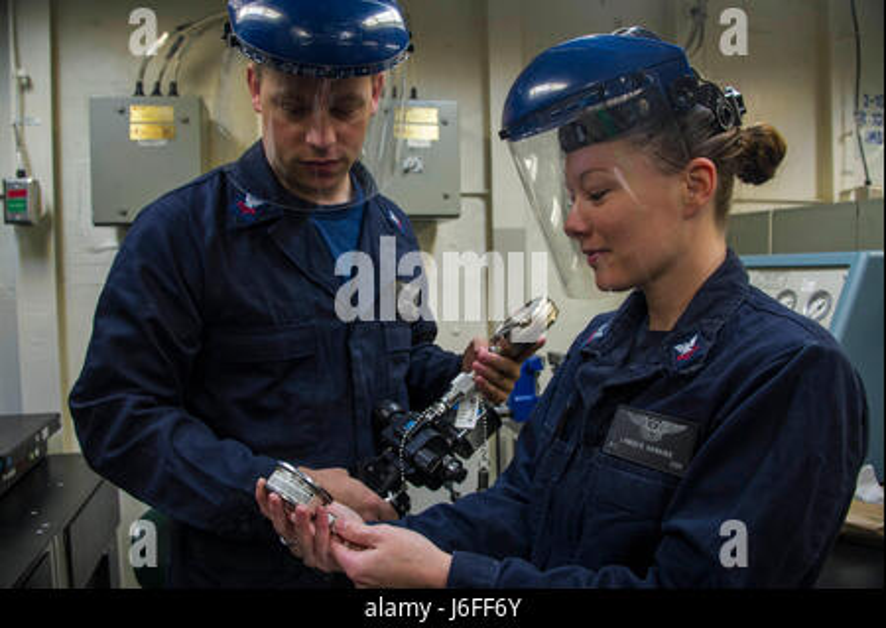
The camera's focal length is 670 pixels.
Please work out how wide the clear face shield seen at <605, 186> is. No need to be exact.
Maybe 28 cm.

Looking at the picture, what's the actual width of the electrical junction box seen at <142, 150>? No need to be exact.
Maybe 24 cm.

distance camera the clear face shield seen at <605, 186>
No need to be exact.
Depth: 84 cm.

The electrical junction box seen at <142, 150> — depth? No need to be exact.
Roughly 142 cm.

